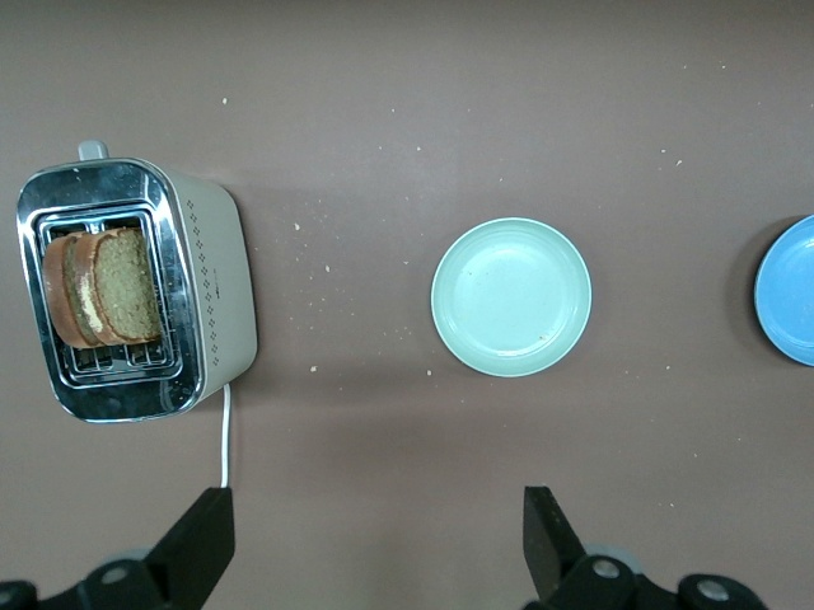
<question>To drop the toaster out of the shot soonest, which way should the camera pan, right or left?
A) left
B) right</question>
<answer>B)</answer>
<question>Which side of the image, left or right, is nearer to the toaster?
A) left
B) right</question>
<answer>A)</answer>
